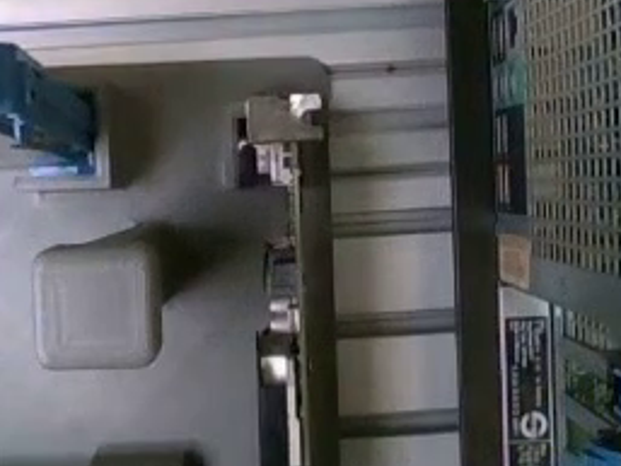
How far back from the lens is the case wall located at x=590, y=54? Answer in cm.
Approximately 25.6 centimetres.
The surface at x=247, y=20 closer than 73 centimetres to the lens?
Yes.
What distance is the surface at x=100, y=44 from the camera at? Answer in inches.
Approximately 14.4 inches.
